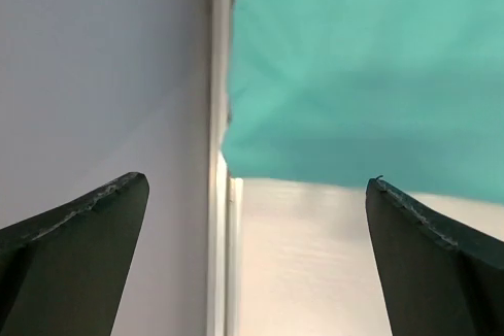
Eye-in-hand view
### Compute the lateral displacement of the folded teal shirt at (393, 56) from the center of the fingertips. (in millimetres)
Right 97 mm

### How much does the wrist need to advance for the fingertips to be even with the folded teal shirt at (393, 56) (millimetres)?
159 mm

